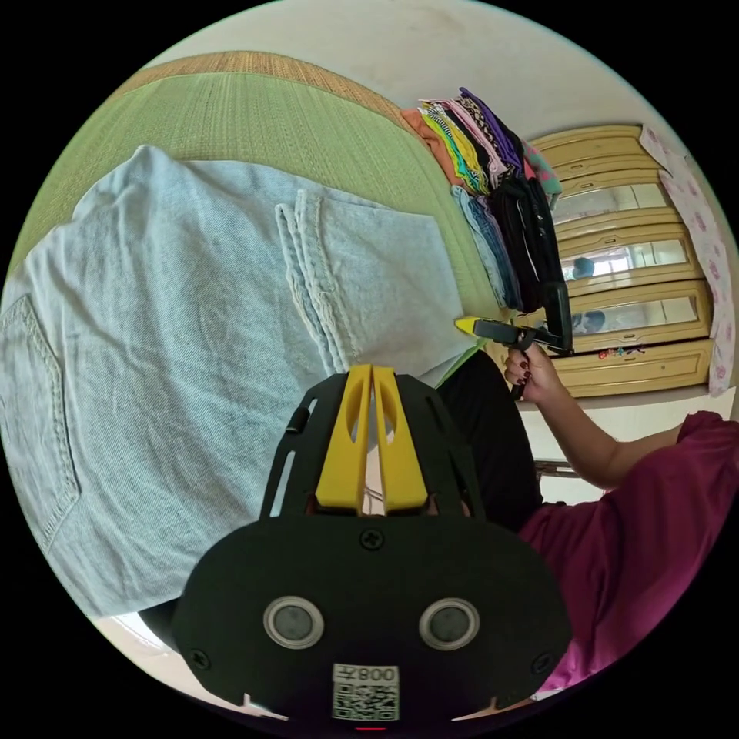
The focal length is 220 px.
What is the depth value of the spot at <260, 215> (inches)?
8.9 in.
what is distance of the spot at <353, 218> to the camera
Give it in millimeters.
330 mm.
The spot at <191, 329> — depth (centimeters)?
17.7 cm.
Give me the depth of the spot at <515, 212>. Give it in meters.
0.639 m.
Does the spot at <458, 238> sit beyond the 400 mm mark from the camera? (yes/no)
Yes.
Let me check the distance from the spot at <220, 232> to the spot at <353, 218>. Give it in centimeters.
23.3 cm.
